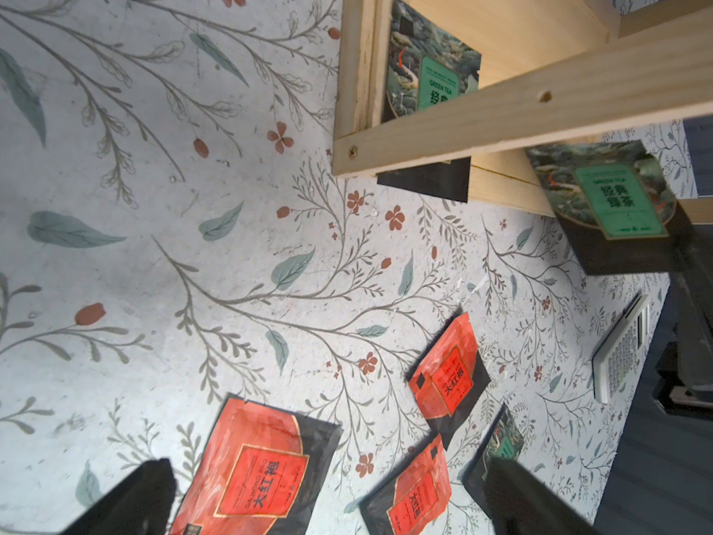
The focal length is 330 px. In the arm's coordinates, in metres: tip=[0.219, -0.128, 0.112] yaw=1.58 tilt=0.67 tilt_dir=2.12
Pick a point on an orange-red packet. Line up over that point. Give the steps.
Orange-red packet: pixel (413, 496)
Where the gripper would land: (220, 365)
Gap right in the image ≈ 0.148 m
Gap up in the image ≈ -0.134 m
Image right, in the arm's axes = (cos(yaw), sin(yaw)) = (cos(1.58), sin(1.58)) = (-0.009, 1.000)
Image up, in the arm's axes = (-sin(yaw), cos(yaw)) = (-1.000, -0.009)
Move = gap right × image right + gap up × image up = 0.148 × (-0.009, 1.000) + (-0.134) × (-1.000, -0.009) = (0.133, 0.149) m
New position = tip + move = (0.219, -0.128) + (0.133, 0.149) = (0.352, 0.021) m
Distance to move = √(0.133² + 0.149²) = 0.200 m
Lined up before moving (within 0.02 m)? 0.200 ≥ 0.02, so no
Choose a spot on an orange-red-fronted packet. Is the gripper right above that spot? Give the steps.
Orange-red-fronted packet: pixel (244, 513)
Where the gripper would land: (220, 365)
Gap right in the image ≈ 0.009 m
Gap up in the image ≈ -0.086 m
Image right, in the arm's axes = (cos(yaw), sin(yaw)) = (cos(1.58), sin(1.58)) = (-0.009, 1.000)
Image up, in the arm's axes = (-sin(yaw), cos(yaw)) = (-1.000, -0.009)
Move = gap right × image right + gap up × image up = 0.009 × (-0.009, 1.000) + (-0.086) × (-1.000, -0.009) = (0.086, 0.010) m
New position = tip + move = (0.219, -0.128) + (0.086, 0.010) = (0.305, -0.118) m
Distance to move = √(0.086² + 0.010²) = 0.087 m
Lined up (within 0.02 m)? 0.087 ≥ 0.02, so no
